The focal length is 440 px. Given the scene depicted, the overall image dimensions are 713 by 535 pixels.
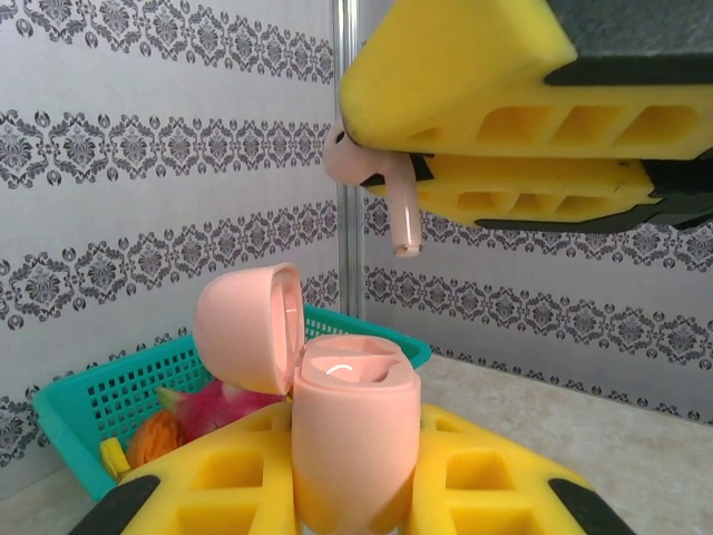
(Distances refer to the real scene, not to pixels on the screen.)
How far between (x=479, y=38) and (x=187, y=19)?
578 millimetres

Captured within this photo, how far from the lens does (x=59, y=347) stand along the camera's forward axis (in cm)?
46.0

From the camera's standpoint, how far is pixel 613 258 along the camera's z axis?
0.613 metres

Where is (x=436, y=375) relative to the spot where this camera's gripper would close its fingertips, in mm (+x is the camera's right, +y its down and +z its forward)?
(129, 121, 561)

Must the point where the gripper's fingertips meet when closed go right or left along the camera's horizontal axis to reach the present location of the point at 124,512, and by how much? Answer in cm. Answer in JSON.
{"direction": "left", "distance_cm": 3.0}

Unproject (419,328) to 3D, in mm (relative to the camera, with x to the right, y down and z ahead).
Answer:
(132, 107, 823)

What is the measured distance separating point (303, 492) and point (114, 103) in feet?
1.715

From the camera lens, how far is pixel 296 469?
69 millimetres

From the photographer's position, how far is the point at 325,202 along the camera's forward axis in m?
0.798

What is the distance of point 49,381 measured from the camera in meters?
0.456

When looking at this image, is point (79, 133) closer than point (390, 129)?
No

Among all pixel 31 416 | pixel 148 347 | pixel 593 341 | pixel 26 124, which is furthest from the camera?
pixel 593 341

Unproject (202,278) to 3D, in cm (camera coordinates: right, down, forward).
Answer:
(-20.1, 0.9, 60.0)

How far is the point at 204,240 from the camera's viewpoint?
593 mm

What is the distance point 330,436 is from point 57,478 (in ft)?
1.775

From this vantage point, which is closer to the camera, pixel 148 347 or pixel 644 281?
pixel 148 347

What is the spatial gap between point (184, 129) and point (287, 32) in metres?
0.249

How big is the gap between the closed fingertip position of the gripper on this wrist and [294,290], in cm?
3.3

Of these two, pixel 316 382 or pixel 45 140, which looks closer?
pixel 316 382

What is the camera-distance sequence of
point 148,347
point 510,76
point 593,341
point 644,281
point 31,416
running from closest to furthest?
point 510,76 → point 31,416 → point 148,347 → point 644,281 → point 593,341

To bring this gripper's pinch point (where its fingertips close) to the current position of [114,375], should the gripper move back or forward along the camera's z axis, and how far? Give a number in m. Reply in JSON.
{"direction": "forward", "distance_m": 0.385}

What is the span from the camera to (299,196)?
73.8cm

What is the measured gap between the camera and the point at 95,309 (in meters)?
0.486

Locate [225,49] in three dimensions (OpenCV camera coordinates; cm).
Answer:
(-16.4, -29.4, 57.8)

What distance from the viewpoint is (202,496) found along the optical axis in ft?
0.200

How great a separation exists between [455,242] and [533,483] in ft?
2.296

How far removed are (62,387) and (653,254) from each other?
729 mm
